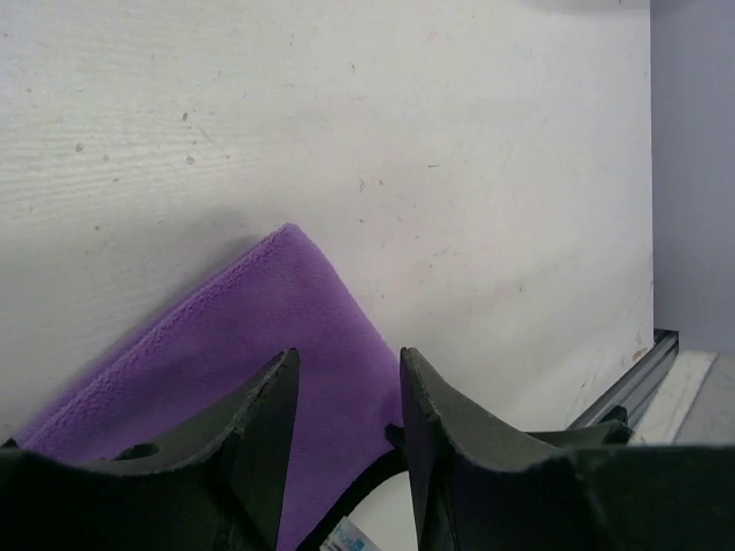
Along the camera's viewing axis, pixel column 35, row 312 is 16.5 centimeters out.
Seen from the camera, pixel column 206, row 315 lies at a depth of 19.1 centimeters.
The estimated depth of pixel column 187, row 232 from the camera is 19.9 centimeters.
The camera sees pixel column 554, row 138 at a depth of 39.3 centimeters.
Looking through the camera, pixel column 108, row 352 is about 18.2 centimeters away.
The depth offset of pixel column 485, row 238 relative to pixel column 8, row 149 is 18.2 centimeters.
The direct distance between pixel column 554, row 138 and pixel column 206, row 315 works out to 33.6 centimeters.
